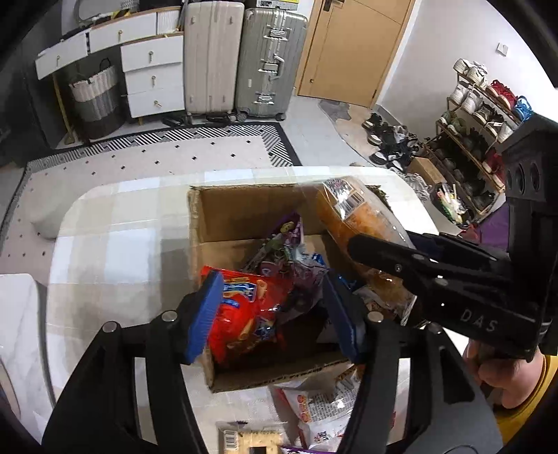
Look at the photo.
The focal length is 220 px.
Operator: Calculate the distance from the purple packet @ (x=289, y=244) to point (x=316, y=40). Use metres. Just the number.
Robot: 2.201
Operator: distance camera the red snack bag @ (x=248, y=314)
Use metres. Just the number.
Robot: 0.191
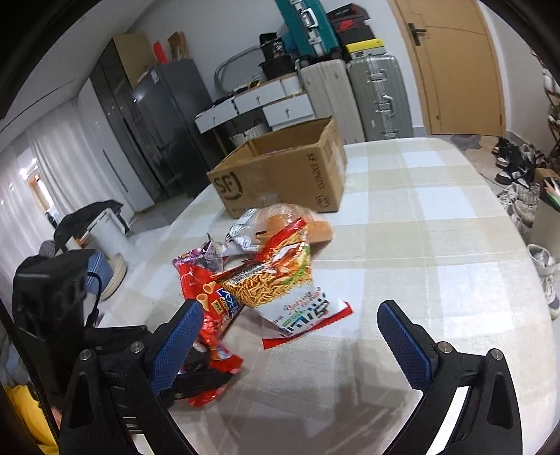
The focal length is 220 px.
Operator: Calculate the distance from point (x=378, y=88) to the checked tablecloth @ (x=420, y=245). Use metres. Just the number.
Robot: 1.600
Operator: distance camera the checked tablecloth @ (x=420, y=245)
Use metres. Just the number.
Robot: 0.227
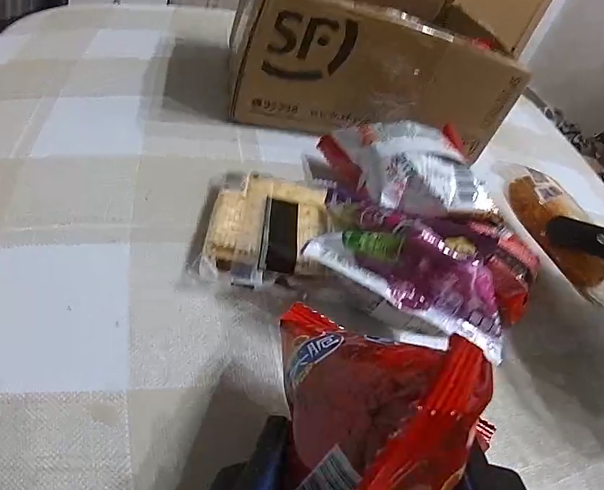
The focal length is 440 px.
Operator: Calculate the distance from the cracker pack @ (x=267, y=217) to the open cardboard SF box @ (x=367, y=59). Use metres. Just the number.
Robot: 0.159
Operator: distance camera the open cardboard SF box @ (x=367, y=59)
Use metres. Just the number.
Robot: 0.315
